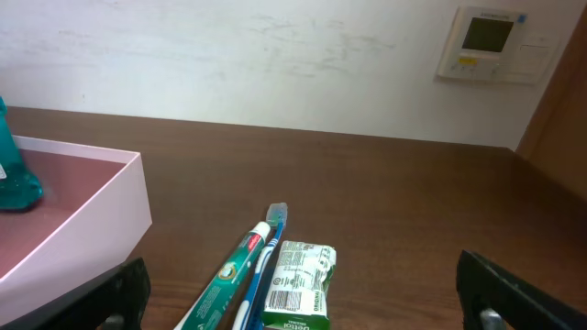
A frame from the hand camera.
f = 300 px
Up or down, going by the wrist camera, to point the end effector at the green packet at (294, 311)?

down

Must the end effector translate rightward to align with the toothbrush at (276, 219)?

no

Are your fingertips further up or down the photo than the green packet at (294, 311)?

up

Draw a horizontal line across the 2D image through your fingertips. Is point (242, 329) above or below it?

below

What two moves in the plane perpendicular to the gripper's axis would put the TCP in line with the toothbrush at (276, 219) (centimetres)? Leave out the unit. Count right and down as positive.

(-1.8, 13.5)

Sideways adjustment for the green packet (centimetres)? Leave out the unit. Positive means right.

0.3

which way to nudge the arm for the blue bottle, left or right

left

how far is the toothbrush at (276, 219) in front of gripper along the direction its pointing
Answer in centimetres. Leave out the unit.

22.2

